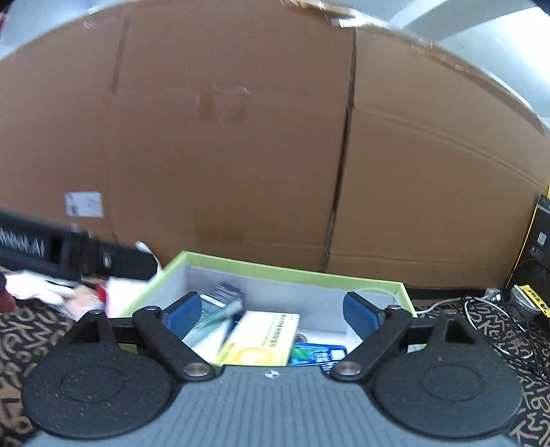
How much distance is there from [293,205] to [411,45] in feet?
1.180

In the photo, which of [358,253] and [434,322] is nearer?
[434,322]

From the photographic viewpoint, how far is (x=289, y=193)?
0.385 meters

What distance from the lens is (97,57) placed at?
0.268m

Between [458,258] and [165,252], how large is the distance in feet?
1.903

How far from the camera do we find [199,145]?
34.7 centimetres

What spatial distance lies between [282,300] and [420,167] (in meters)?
0.315

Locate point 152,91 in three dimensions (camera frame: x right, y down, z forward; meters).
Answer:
(-0.182, -0.210, 0.307)

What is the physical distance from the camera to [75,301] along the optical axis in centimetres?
25.8

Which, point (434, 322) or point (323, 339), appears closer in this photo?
point (434, 322)

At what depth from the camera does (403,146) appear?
14.31 inches

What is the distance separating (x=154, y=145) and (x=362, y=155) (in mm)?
318

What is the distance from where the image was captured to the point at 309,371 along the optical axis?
0.056m

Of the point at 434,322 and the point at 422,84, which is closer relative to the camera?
the point at 434,322

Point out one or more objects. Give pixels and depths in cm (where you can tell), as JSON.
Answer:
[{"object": "yellow packet", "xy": [261, 339]}, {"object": "dark blue-grey carton", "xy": [223, 299]}, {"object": "blue pack", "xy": [318, 354]}, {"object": "patterned cloth", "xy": [28, 330]}, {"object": "green-rimmed box", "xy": [284, 272], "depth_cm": 33.2}]

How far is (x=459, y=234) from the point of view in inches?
16.77

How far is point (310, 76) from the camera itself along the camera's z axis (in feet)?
1.057

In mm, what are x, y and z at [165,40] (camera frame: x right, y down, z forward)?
(-165, -291, 278)
